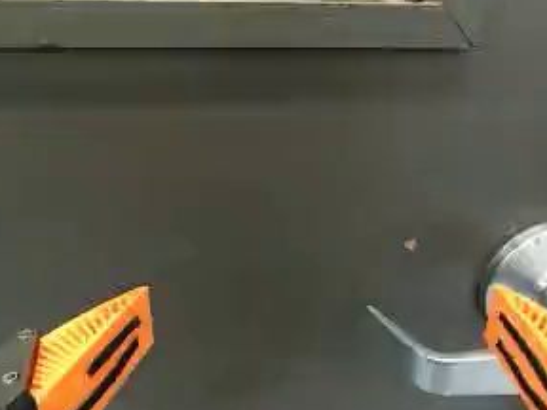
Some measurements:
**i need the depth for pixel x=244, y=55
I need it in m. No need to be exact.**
0.22

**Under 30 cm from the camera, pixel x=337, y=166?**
yes

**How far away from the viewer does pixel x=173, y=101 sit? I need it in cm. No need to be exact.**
22

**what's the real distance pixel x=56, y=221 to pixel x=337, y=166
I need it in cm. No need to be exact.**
15

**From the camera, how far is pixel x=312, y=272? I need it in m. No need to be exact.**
0.26

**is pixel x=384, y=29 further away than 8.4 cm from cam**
yes

